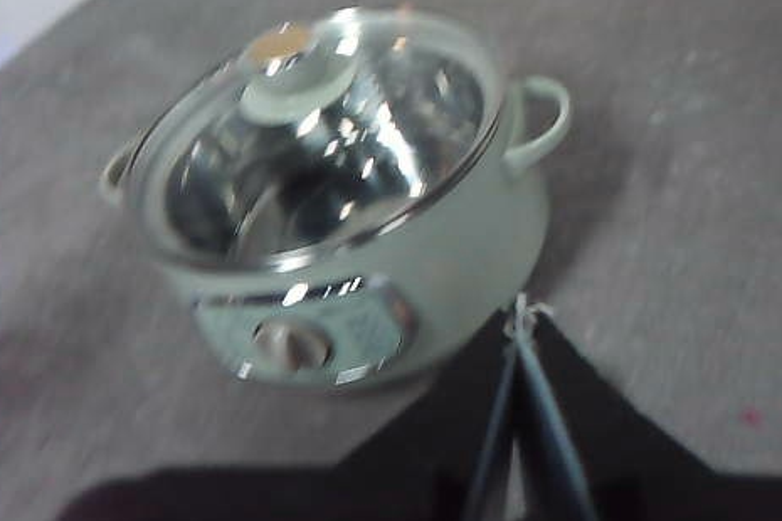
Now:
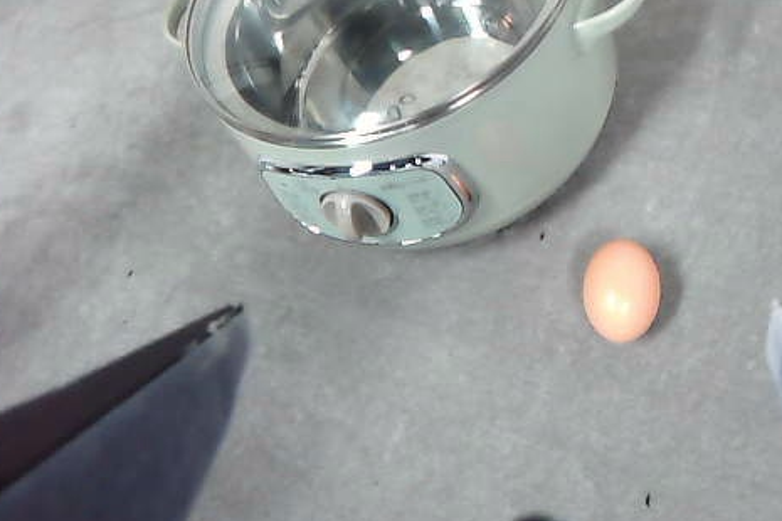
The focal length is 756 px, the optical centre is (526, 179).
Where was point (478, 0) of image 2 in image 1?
[414, 152]
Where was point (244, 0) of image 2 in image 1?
[192, 149]
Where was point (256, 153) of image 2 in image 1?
[189, 291]
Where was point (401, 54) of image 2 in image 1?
[342, 211]
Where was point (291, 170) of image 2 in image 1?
[225, 302]
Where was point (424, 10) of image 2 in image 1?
[363, 170]
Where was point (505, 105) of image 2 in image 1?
[442, 225]
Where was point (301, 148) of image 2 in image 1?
[236, 276]
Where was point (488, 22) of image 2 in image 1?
[423, 172]
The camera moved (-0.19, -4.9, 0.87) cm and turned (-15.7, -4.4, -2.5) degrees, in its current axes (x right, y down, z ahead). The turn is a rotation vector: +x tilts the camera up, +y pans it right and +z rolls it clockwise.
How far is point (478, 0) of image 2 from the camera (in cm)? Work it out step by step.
Match in image 1: (414, 152)
Lens distortion: small
Corrected for the turn = (414, 152) rotated by (15.7, 4.4, 2.5) degrees = (475, -66)
Shift in y = -66 - 0 = -66 px
Pixels from centre = -66 - 179 = -245 px
Depth = (focal length * move down - pixels from centre * move ahead) / shift = (756 * (-4.9) - (-245) * 0.87) / (-66) = (-3704.4 - (-213.15)) / (-66) = -3491.25 / (-66) = 52.9 cm
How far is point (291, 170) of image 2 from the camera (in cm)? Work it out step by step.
Match in image 1: (225, 302)
Lens distortion: small
Corrected for the turn = (225, 302) rotated by (15.7, 4.4, 2.5) degrees = (291, 81)
Shift in y = 81 - 170 = -89 px
Pixels from centre = 81 - 179 = -98 px
Depth = (focal length * move down - pixels from centre * move ahead) / shift = (756 * (-4.9) - (-98) * 0.87) / (-89) = (-3704.4 - (-85.26)) / (-89) = -3619.14 / (-89) = 40.7 cm
